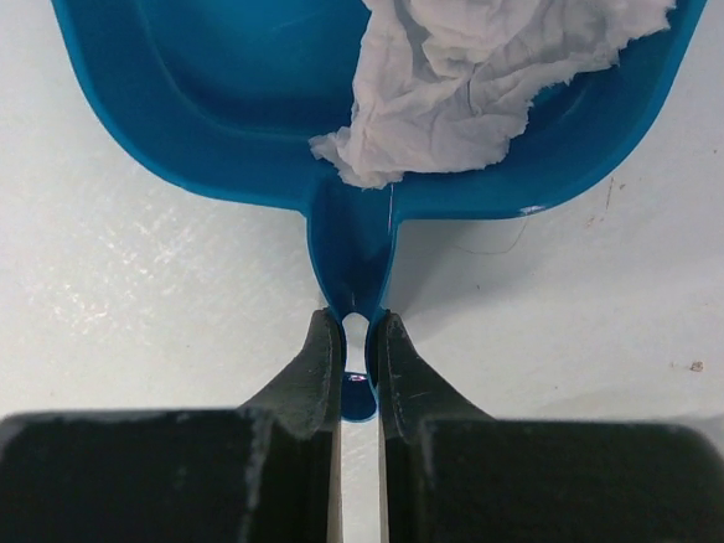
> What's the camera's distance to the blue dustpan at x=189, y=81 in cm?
11.7
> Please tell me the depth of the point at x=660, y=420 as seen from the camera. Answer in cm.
16.4
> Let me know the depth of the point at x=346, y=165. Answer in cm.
11.6
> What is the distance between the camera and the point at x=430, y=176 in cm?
11.8
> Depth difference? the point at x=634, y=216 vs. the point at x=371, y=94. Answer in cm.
2.2
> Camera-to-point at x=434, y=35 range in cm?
9.8
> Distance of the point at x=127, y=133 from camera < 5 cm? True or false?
False
